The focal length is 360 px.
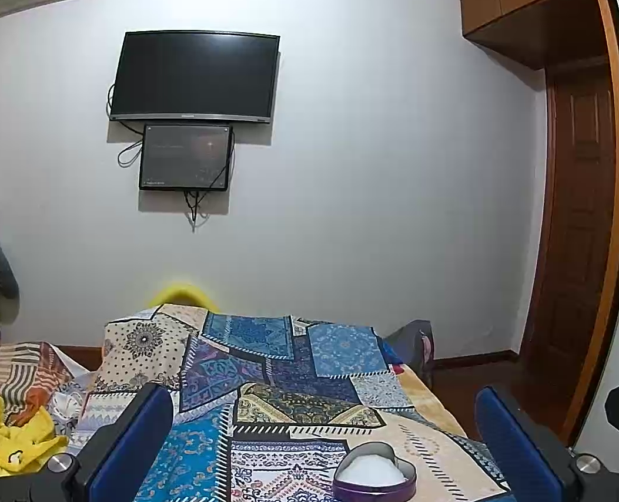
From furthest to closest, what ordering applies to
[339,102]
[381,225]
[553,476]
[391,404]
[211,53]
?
[381,225]
[339,102]
[211,53]
[391,404]
[553,476]

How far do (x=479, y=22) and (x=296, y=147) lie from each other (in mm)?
1299

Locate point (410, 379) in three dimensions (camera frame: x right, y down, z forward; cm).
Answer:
(26.1, 33.0, 86.7)

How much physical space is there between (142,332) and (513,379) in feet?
6.824

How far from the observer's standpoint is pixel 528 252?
206.9 centimetres

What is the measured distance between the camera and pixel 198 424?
471 millimetres

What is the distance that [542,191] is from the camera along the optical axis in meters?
1.955

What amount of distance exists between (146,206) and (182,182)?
215mm

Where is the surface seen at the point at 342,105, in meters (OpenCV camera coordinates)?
(0.153, -0.705, 1.649)

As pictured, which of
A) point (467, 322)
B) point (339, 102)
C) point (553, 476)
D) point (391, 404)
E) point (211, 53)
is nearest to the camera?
point (553, 476)

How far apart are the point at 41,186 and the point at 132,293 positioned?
706 mm

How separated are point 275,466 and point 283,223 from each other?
1.317m

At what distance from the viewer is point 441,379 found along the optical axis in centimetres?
192.6

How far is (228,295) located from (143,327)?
88.2cm

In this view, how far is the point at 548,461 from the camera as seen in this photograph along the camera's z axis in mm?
62

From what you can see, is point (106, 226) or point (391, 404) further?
point (106, 226)

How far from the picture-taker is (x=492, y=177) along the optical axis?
75.56 inches

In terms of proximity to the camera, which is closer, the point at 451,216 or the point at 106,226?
the point at 106,226

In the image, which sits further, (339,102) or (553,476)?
(339,102)

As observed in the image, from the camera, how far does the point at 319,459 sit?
43.9 centimetres

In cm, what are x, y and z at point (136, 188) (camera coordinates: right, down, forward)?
(-77.4, -29.4, 147.9)

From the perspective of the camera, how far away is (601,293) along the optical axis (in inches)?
57.56

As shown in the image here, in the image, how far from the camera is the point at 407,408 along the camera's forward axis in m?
0.756
